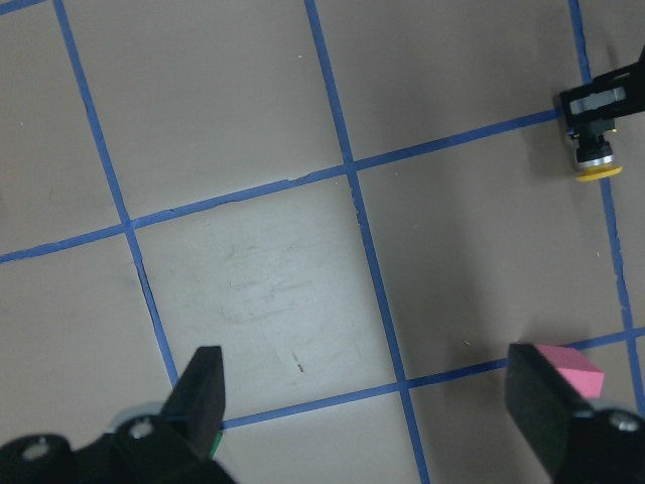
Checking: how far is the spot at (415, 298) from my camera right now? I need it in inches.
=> 19 in or so.
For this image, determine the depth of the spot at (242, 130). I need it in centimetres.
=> It's 47 cm away.
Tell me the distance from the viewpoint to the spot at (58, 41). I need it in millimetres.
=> It's 462 mm away.
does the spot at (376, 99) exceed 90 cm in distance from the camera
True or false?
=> false
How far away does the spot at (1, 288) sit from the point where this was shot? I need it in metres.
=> I'd say 0.50 m.
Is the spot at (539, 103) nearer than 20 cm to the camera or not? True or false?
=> false
